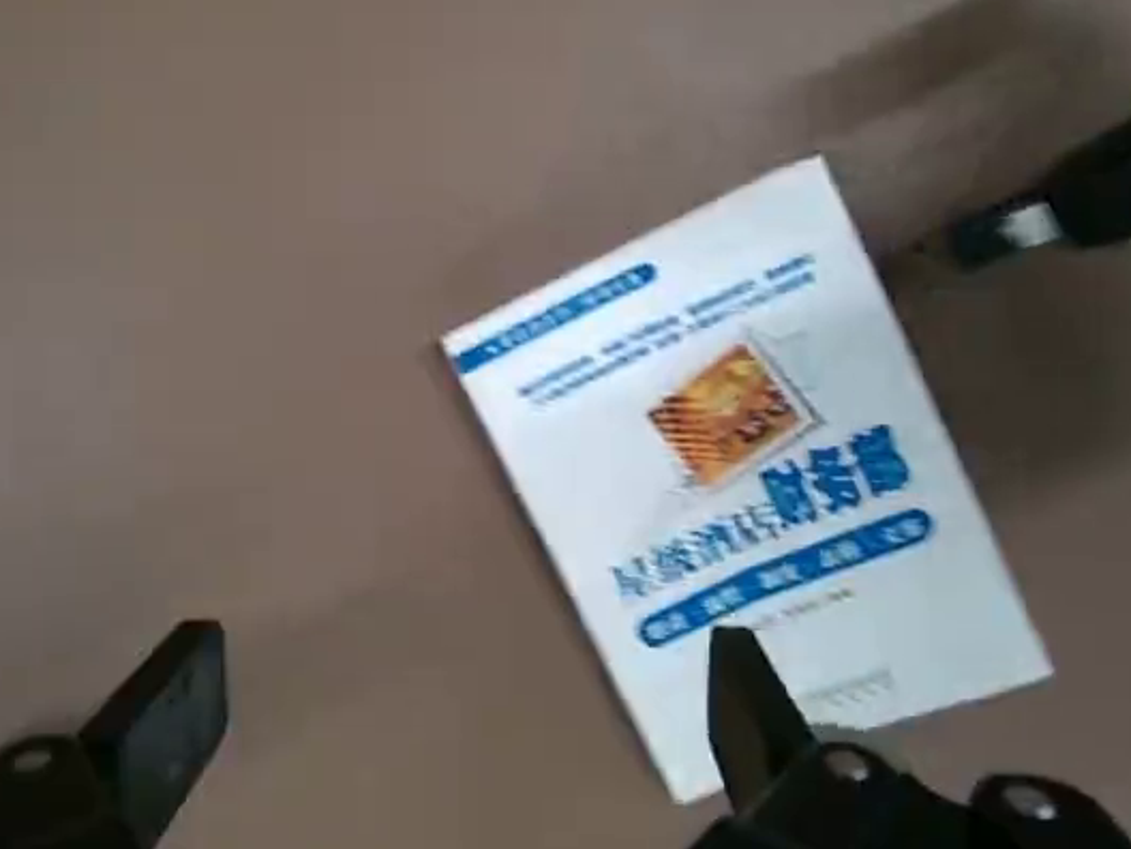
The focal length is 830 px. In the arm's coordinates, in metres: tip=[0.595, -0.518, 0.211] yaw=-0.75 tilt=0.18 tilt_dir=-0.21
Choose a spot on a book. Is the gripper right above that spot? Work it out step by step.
Book: at (710, 414)
Going straight down, the gripper lands at: (429, 468)
Gap right in the image ≈ 0.113 m
Gap up in the image ≈ 0.025 m
Image right, in the arm's axes = (cos(yaw), sin(yaw)) = (cos(-0.75), sin(-0.75)) = (0.732, -0.682)
Image up, in the arm's axes = (-sin(yaw), cos(yaw)) = (0.682, 0.732)
Move = gap right × image right + gap up × image up = 0.113 × (0.732, -0.682) + 0.025 × (0.682, 0.732) = (0.100, -0.059) m
Target = tip + move = (0.595, -0.518) + (0.100, -0.059) = (0.695, -0.577) m
Distance to move = √(0.100² + (-0.059)²) = 0.116 m
Lined up (within 0.02 m)? 0.116 ≥ 0.02, so no
